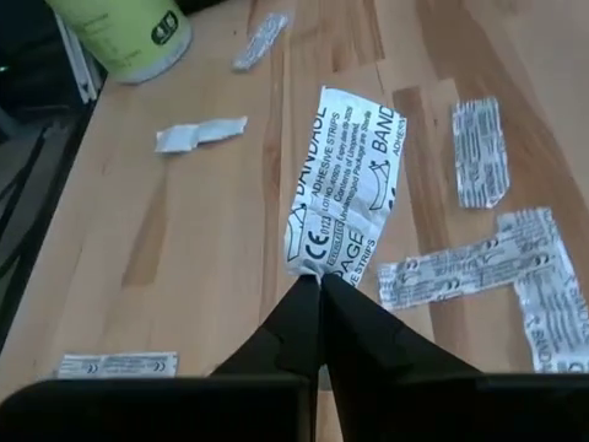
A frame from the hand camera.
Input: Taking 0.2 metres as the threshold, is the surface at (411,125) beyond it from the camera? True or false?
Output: True
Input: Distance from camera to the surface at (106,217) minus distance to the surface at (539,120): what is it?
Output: 0.091 metres
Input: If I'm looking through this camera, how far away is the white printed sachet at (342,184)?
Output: 0.112 metres
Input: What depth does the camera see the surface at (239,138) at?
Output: 0.332 metres
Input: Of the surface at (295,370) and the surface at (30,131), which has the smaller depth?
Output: The surface at (295,370)
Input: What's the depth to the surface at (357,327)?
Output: 0.074 metres
